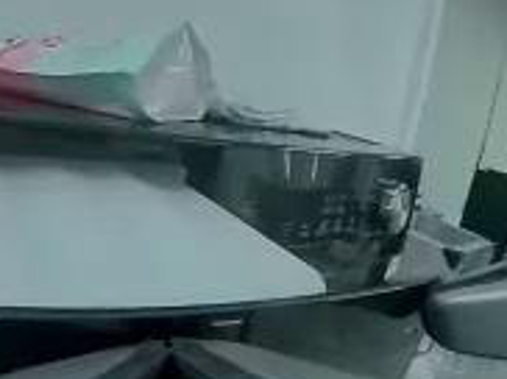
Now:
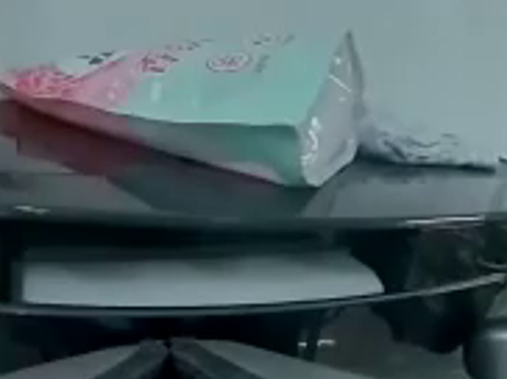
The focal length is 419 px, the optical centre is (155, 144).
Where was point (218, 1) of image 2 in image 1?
[121, 7]
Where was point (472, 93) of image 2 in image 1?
[355, 94]
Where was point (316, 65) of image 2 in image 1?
[150, 41]
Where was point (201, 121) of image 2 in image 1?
[77, 73]
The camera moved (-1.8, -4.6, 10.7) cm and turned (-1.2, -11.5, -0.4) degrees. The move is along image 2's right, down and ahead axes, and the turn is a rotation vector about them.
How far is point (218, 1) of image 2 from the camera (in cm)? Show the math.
Match in image 1: (121, 7)
Lens distortion: too large to triangulate
Depth ~ 90.1 cm
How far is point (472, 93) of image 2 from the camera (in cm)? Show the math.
Match in image 1: (355, 94)
Lens distortion: too large to triangulate
Depth ~ 128.9 cm
